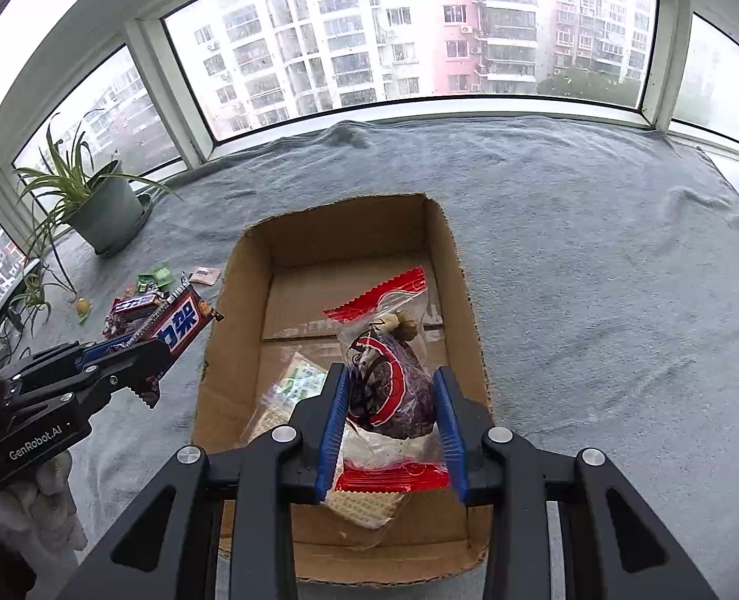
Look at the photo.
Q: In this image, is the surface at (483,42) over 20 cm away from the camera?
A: Yes
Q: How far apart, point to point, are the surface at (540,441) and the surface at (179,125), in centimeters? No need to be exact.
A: Close to 64 cm.
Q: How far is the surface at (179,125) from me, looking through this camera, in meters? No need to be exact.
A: 0.42 m, roughly.
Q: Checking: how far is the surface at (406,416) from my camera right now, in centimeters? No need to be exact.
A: Roughly 10 cm from the viewpoint.
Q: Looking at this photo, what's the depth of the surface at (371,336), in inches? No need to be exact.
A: That's 5 in.
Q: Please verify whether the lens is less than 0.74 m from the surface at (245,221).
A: Yes
